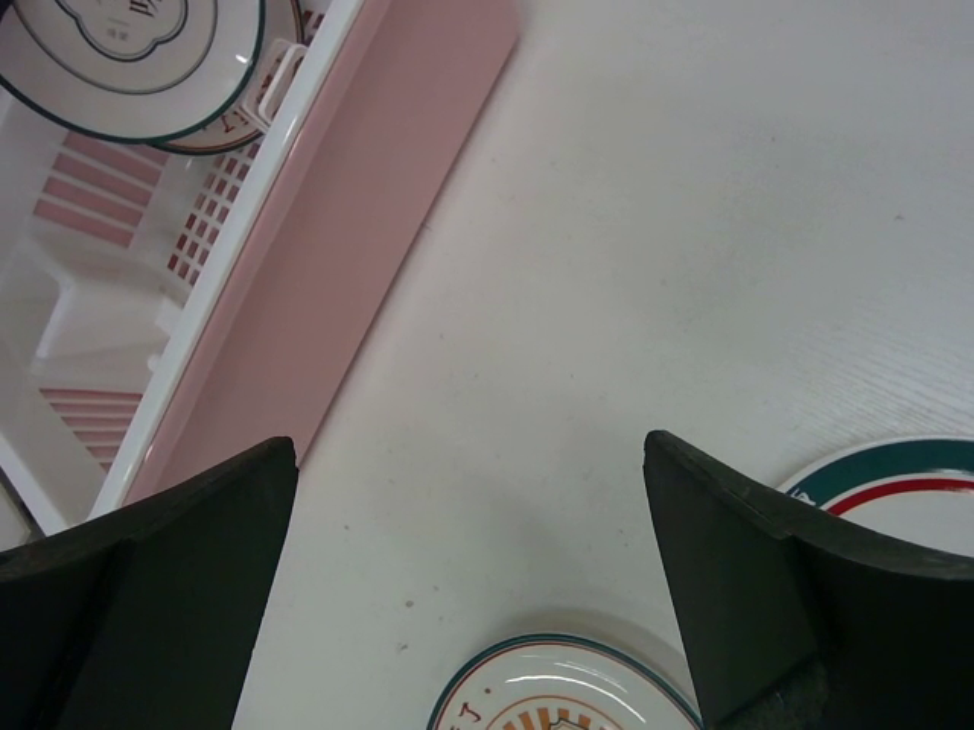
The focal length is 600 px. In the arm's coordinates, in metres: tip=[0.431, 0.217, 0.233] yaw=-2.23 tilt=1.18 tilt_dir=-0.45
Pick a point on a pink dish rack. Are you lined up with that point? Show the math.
Pink dish rack: pixel (190, 300)
Spot straight below the gripper: (648, 488)
Offset right in the image ≈ -0.183 m
Offset up in the image ≈ 0.090 m
Image right, in the arm's axes = (cos(yaw), sin(yaw)) = (cos(-2.23), sin(-2.23)) = (-0.612, -0.790)
Image up, in the arm's axes = (-sin(yaw), cos(yaw)) = (0.790, -0.612)
Move = offset right × image right + offset up × image up = -0.183 × (-0.612, -0.790) + 0.090 × (0.790, -0.612) = (0.183, 0.089) m
Goal = tip + move = (0.431, 0.217) + (0.183, 0.089) = (0.614, 0.306) m
Length of the move = √(0.183² + 0.089²) = 0.203 m
Lined up (within 0.02 m)? 0.203 ≥ 0.02, so no
